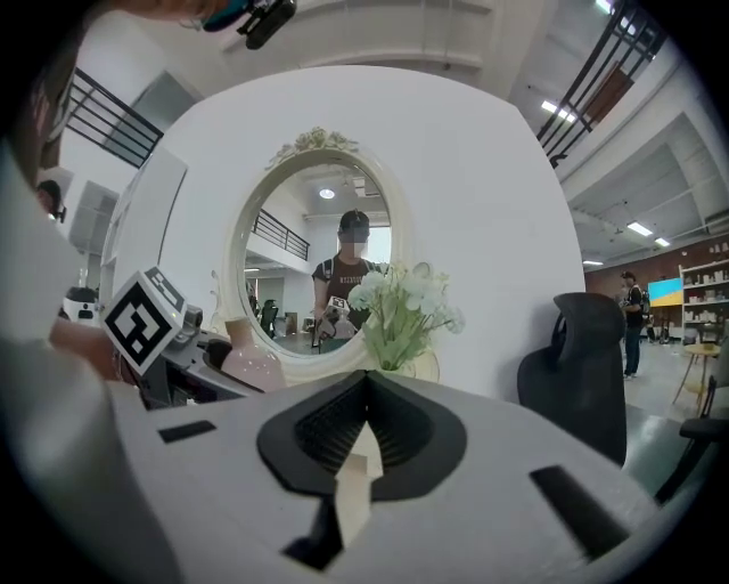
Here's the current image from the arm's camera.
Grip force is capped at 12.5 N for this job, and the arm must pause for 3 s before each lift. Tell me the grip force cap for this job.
The grip force is capped at 12.5 N.
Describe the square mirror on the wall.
The mirror is oval, not square, with a cream-coloured ornate frame.
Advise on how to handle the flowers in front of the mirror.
Gently, by the stems, avoiding the petals.
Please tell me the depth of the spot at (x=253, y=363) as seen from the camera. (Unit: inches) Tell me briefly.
Roughly 6.3 in.
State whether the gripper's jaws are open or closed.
Closed, or nearly so, at the tips.
